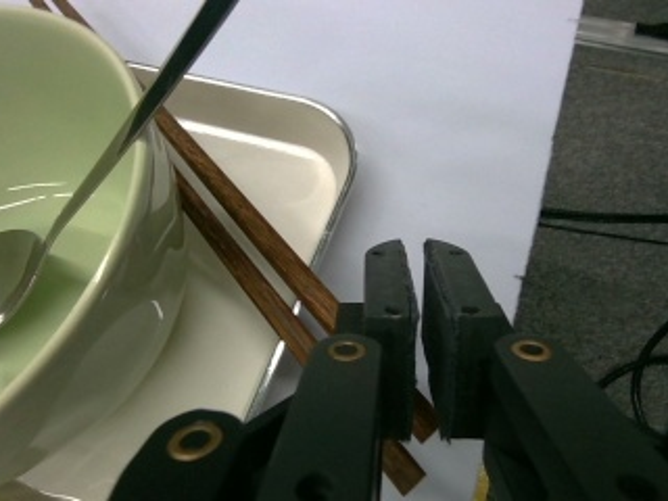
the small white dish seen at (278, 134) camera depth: 17.0 cm
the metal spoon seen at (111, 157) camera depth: 9.7 cm
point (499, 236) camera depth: 14.4 cm
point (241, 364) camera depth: 13.6 cm
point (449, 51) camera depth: 18.4 cm
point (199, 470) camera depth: 5.1 cm
